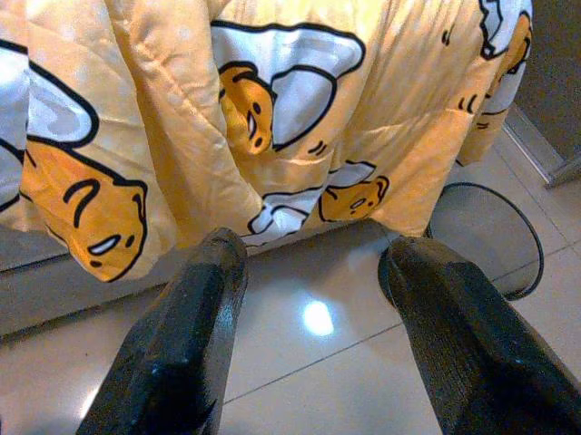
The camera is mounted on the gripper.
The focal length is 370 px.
From the viewpoint, point (18,381) is farther than point (86,37) by approximately 15.3 inches.
From the viewpoint, point (398,37) is farther than point (78,223) by approximately 3.5 inches.
From the viewpoint, point (561,260) is farther than point (270,192) by approximately 20.9 inches.
